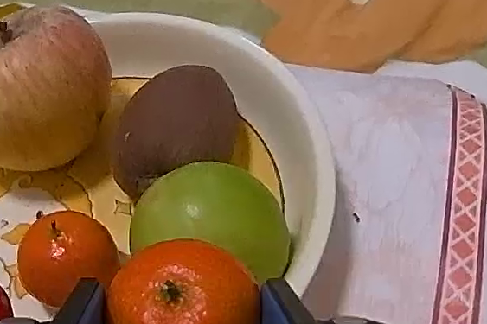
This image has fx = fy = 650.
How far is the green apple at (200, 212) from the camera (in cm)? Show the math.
Actual size ≈ 5.0 cm
Endpoints: (140, 198), (289, 233)
Size in the image = √((289 - 140)² + (233 - 198)²) = 153 px
Depth = focal length · actual size / size in the image = 650 · 5.0 / 153 = 21.2 cm
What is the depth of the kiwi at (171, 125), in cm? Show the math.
Actual size ≈ 5.2 cm
Endpoints: (111, 151), (233, 100)
Size in the image = √((233 - 111)² + (151 - 100)²) = 132 px
Depth = focal length · actual size / size in the image = 650 · 5.2 / 132 = 25.6 cm
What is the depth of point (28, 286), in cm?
22.9
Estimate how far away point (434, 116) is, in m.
0.274
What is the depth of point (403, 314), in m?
0.218
